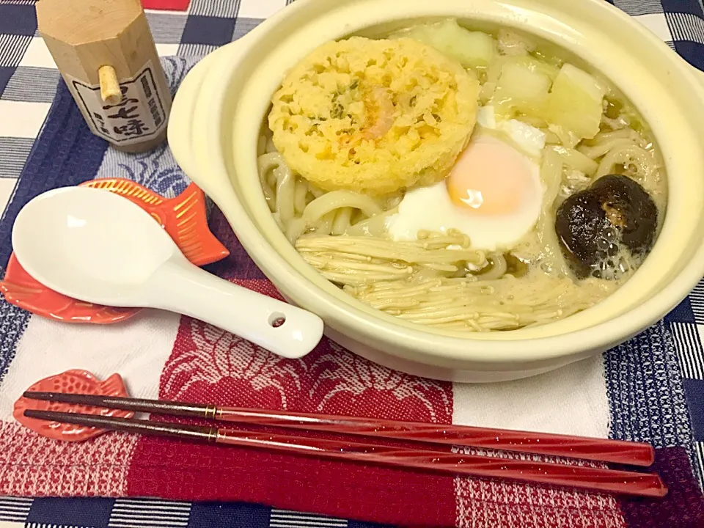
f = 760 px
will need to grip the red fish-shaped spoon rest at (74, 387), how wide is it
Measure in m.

around 0.025 meters

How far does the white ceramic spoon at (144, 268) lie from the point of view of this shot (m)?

around 0.288 meters

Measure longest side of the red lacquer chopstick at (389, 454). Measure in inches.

around 8.5 inches

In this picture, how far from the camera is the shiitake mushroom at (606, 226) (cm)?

around 27.9 centimeters

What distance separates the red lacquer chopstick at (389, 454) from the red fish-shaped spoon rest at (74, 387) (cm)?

around 11.4 centimeters

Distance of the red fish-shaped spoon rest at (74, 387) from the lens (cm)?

around 27.1 centimeters

